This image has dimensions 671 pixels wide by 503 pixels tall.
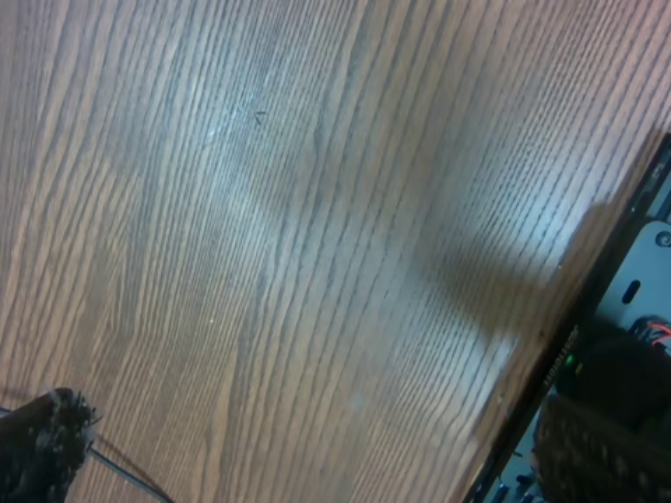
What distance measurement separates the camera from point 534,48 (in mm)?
270

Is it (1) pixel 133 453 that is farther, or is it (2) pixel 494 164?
(1) pixel 133 453

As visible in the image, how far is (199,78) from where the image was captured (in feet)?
0.89

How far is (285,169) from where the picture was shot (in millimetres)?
287

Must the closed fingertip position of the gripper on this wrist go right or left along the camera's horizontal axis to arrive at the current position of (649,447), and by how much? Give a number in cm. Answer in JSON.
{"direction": "right", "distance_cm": 5.3}

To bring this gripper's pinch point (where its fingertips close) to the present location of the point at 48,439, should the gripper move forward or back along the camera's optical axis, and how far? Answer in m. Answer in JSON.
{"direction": "back", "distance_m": 0.017}

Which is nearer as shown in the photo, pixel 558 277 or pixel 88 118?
pixel 88 118

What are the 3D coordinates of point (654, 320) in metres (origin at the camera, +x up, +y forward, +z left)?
(-0.043, 0.285, -0.197)

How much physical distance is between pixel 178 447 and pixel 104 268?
14.8 cm

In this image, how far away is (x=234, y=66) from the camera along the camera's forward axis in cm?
27.0

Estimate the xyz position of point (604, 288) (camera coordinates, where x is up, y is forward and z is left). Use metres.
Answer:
(-0.024, 0.296, -0.172)

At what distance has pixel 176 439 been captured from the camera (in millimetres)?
339

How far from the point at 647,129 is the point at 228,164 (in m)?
0.26

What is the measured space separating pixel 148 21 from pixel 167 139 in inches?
2.69

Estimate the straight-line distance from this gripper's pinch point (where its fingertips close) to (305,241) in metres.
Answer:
0.21

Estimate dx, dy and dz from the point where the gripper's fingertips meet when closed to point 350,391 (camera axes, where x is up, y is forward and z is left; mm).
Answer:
(-67, 235, -14)

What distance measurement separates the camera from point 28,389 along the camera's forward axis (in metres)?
0.33

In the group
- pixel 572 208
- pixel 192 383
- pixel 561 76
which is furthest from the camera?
pixel 192 383

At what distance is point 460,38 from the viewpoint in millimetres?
268

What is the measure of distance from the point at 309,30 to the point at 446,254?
16.4 cm

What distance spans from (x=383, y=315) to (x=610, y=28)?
8.66 inches

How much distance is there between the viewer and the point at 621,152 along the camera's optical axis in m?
0.29

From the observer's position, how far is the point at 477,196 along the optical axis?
293 mm

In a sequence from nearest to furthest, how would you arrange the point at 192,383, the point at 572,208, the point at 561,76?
the point at 561,76 → the point at 572,208 → the point at 192,383

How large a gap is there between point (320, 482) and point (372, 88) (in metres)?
0.29

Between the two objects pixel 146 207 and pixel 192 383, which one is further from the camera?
pixel 192 383

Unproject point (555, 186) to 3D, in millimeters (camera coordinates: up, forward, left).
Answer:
(41, 292, -139)
